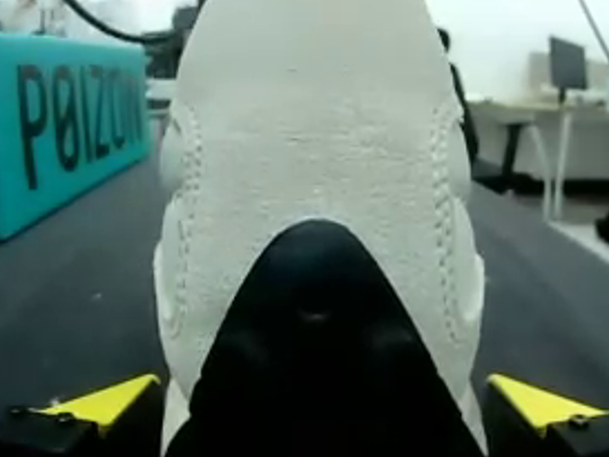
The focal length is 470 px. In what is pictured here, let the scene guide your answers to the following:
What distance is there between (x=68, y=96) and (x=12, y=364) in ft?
1.060

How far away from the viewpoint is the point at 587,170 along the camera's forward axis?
3.279m

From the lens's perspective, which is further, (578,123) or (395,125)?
(578,123)

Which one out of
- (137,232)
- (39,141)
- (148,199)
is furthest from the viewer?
(148,199)

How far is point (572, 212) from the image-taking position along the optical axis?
2857 mm

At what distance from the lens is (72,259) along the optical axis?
0.268 meters

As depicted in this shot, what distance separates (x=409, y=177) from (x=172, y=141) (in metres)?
0.048

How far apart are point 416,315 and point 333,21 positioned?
0.059 meters

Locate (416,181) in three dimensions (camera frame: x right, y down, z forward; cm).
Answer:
(2.1, -0.9, 8.6)

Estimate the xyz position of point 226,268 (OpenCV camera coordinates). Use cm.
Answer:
(-1.5, 0.7, 8.7)

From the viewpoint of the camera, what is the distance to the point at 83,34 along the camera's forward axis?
2.673 metres

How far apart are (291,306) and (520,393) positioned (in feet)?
0.179

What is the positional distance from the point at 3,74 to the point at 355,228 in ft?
1.100

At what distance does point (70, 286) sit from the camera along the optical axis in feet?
0.756

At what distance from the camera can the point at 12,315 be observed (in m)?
0.197

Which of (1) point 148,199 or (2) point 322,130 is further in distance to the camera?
(1) point 148,199

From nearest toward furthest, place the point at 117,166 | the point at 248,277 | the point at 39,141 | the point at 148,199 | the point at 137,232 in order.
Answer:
the point at 248,277 < the point at 137,232 < the point at 39,141 < the point at 148,199 < the point at 117,166

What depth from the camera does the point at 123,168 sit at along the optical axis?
1.831ft

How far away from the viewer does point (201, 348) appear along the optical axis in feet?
0.287

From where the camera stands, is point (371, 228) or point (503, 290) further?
point (503, 290)

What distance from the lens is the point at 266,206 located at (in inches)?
3.38

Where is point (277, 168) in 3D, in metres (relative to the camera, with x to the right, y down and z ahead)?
(-0.005, -0.011, 0.086)

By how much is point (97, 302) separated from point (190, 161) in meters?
0.156
